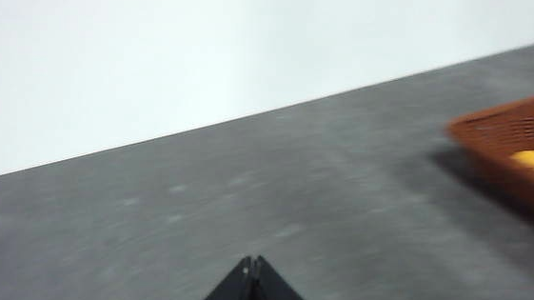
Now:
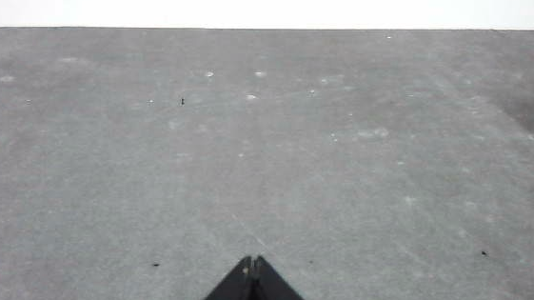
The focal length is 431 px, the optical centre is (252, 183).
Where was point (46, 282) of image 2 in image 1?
out of view
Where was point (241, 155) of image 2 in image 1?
[179, 289]
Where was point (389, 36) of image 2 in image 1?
[283, 116]
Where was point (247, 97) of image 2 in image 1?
[172, 219]
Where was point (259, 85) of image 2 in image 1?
[179, 202]
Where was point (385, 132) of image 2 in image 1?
[299, 227]
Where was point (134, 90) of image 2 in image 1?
[62, 240]
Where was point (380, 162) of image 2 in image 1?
[301, 261]
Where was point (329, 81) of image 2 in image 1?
[241, 180]
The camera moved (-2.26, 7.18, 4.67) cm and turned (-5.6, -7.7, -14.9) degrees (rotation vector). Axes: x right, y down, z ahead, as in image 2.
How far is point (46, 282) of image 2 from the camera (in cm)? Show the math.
In image 1: out of view, so can't triangulate
Depth ≈ 26.0 cm
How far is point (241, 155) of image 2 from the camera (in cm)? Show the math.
In image 1: (179, 289)
Lens distortion: small
Without the rotation = (179, 289) rotated by (5.6, 7.7, 14.9) degrees = (219, 230)
Disparity in y = 230 - 155 = 75 px
Pixels from centre = 230 - 183 = 47 px
Depth = (focal length × move down - pixels from centre × move ahead) / disparity = (431 × 7.18 - 47 × 4.67) / 75 = (3094.58 - 219.49) / 75 = 2875.09 / 75 = 38.3 cm
